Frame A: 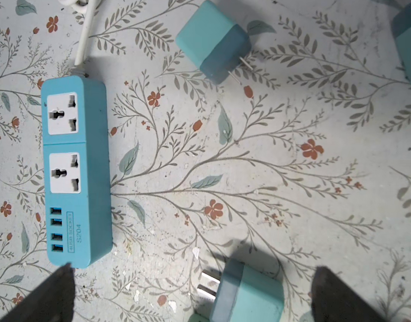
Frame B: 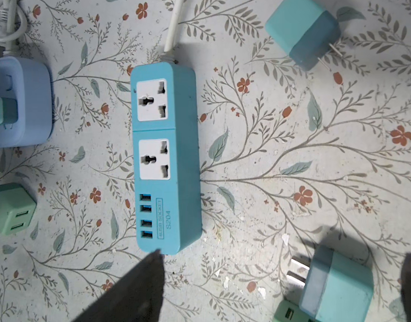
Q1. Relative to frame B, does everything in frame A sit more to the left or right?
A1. Left.

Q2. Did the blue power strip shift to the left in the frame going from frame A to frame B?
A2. No.

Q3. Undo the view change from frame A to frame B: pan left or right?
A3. Right.

